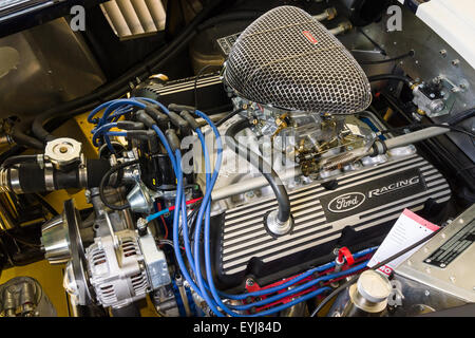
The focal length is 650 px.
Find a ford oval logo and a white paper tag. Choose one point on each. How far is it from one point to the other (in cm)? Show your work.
Ford oval logo: pixel (346, 202), depth ≈ 127.9 cm
White paper tag: pixel (402, 240), depth ≈ 123.6 cm
Offset in the image plane ≈ 12.1 cm
Depth offset = 127.9 - 123.6 = 4.3 cm
Total distance = √(offset in the image plane² + depth offset²) = √(12.1² + 4.3²) = 12.8 cm
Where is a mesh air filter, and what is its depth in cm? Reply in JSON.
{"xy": [296, 66], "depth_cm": 116.6}
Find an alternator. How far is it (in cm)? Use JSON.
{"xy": [125, 268], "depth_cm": 116.5}
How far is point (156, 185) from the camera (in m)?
1.233
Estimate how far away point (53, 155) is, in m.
1.240
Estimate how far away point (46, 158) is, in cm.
125.2
